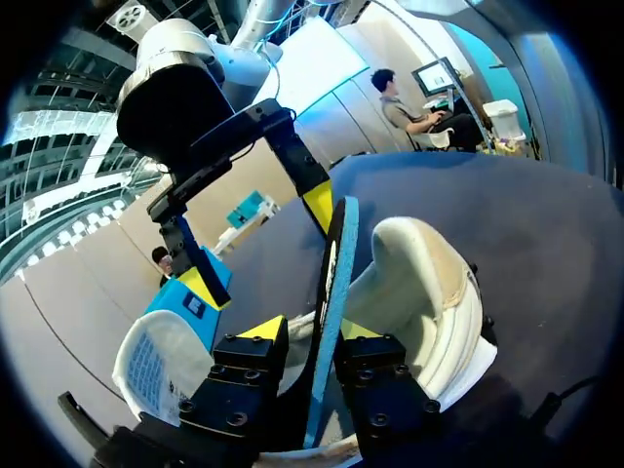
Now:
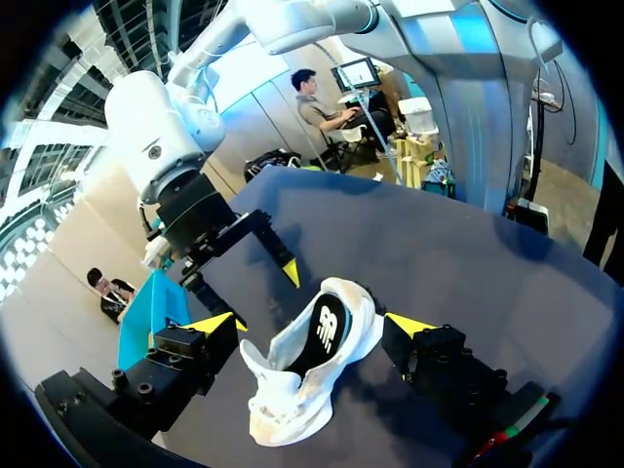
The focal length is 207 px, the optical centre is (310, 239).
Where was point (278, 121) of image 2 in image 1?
[363, 122]
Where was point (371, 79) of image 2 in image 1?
[453, 82]
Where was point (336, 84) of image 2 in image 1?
[419, 88]
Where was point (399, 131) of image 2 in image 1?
[487, 140]
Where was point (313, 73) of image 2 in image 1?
[393, 73]
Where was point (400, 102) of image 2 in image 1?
[484, 106]
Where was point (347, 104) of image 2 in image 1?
[432, 109]
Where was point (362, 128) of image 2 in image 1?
[449, 132]
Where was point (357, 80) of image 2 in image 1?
[439, 83]
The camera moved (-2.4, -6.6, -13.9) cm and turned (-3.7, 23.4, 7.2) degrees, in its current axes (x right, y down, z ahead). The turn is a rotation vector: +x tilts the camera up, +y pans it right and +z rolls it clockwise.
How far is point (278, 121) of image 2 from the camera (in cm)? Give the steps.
Match in image 1: (363, 122)
Lens distortion: too large to triangulate
Depth ≈ 189.6 cm
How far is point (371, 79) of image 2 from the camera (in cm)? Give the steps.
Match in image 1: (453, 82)
Lens distortion: too large to triangulate
Depth ≈ 169.5 cm
